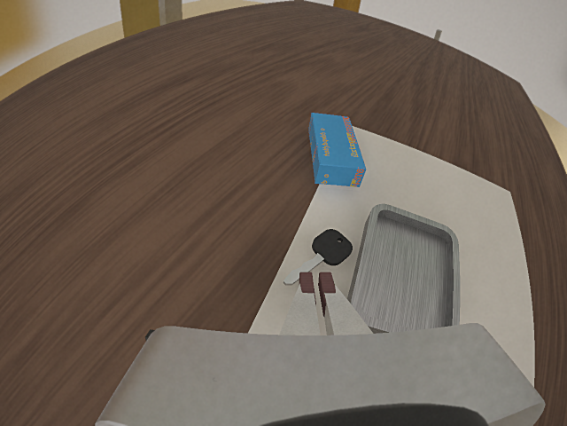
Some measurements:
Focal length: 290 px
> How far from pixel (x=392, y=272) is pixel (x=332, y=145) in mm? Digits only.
116
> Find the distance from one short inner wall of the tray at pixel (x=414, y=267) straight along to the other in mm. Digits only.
86
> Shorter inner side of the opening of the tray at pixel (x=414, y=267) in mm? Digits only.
63
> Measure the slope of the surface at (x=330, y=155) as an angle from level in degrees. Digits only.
0
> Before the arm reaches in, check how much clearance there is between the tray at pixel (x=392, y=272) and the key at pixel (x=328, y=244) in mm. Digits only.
5
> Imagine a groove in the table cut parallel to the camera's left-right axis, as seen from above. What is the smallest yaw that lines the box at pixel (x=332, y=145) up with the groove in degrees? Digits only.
90
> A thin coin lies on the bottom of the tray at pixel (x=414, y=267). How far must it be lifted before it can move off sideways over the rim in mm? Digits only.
8
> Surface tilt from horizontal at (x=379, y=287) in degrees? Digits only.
0
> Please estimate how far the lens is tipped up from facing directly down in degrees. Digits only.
40
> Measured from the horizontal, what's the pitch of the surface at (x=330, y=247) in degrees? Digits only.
0
